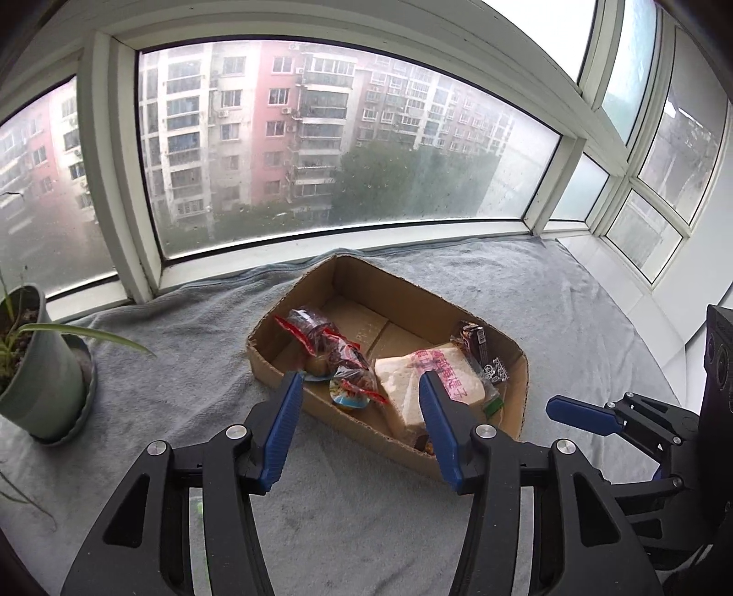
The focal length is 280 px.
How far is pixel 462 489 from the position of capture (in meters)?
0.062

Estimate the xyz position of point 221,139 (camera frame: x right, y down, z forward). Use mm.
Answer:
(-158, -188, 251)

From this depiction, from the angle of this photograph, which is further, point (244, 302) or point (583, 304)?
point (583, 304)

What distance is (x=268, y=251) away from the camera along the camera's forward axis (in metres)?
0.376

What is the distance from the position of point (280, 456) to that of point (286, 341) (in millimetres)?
223

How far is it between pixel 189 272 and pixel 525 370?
1.390 ft

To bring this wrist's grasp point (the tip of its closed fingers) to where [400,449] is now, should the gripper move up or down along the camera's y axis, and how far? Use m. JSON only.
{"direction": "down", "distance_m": 0.076}

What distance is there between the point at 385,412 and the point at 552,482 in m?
0.207

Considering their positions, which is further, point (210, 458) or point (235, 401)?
point (235, 401)

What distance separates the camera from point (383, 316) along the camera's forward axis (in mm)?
351

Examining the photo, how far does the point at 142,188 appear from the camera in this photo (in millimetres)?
225

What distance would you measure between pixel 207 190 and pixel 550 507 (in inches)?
15.29

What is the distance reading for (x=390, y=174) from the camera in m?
0.401

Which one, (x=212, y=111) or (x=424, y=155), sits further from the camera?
(x=424, y=155)

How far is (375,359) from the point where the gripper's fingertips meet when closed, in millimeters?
149

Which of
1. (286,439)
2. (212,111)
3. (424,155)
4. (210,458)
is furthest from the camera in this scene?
(424,155)

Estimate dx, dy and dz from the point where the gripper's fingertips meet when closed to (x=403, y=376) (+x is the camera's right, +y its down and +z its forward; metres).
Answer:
(0.041, 0.033, 0.130)

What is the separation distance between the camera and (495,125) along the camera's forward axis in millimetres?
399

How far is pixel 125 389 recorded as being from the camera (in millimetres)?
213

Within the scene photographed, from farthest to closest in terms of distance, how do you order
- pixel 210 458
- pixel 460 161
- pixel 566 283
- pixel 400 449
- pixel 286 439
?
pixel 566 283 → pixel 460 161 → pixel 400 449 → pixel 286 439 → pixel 210 458

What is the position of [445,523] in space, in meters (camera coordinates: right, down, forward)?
(0.078, 0.202, 0.195)

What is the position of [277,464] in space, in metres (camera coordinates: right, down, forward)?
(-0.025, 0.048, 0.072)

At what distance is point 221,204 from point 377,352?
0.267 m

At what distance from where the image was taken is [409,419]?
228 millimetres

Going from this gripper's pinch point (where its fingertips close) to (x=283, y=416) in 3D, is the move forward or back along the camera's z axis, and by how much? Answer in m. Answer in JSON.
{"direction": "back", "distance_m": 0.045}

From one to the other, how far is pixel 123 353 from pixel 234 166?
10.23 inches

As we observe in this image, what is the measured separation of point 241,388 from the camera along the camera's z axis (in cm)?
25.2
